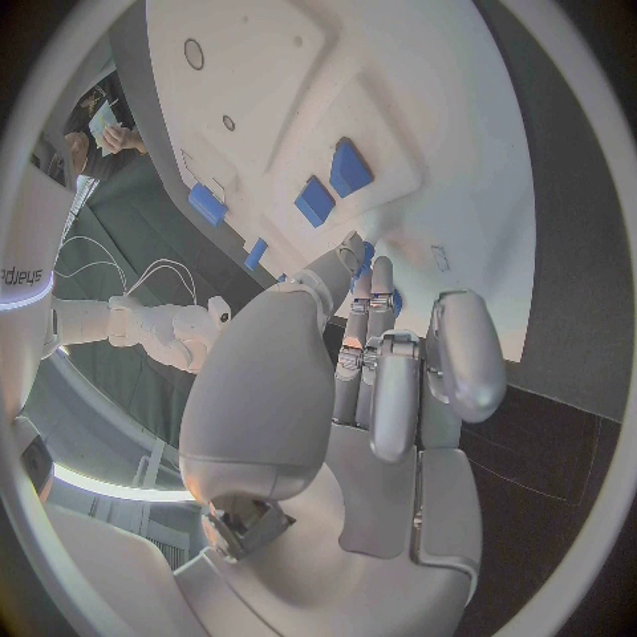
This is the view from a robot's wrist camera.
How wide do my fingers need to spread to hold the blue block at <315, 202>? 0.021 m
